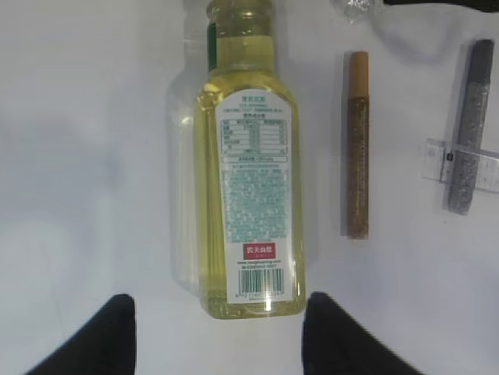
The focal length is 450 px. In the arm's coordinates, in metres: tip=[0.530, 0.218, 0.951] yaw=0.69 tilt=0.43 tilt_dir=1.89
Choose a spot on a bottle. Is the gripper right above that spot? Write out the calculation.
Bottle: pixel (249, 175)
Where the gripper would land: (172, 261)
Gap right in the image: about 0.038 m
Gap up in the image: about 0.053 m
Image right, in the arm's axes = (cos(yaw), sin(yaw)) = (cos(0.69), sin(0.69)) = (0.771, 0.637)
Image up, in the arm's axes = (-sin(yaw), cos(yaw)) = (-0.637, 0.771)
Move = gap right * image right + gap up * image up = 0.038 * (0.771, 0.637) + 0.053 * (-0.637, 0.771) = (-0.004, 0.065) m
New position = tip + move = (0.530, 0.218) + (-0.004, 0.065) = (0.526, 0.283) m
Length of the move = sqrt((-0.004)^2 + 0.065^2) = 0.065 m
Lined up (within 0.02 m)? 0.065 >= 0.02, so no
